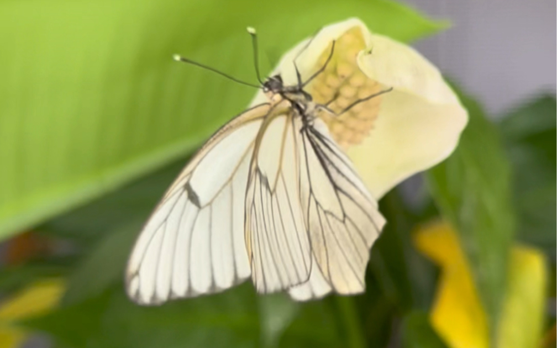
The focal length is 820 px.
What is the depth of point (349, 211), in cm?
14.2
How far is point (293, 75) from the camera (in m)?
0.144
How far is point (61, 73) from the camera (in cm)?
16.6
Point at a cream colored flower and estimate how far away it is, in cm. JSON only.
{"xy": [385, 117], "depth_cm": 14.9}
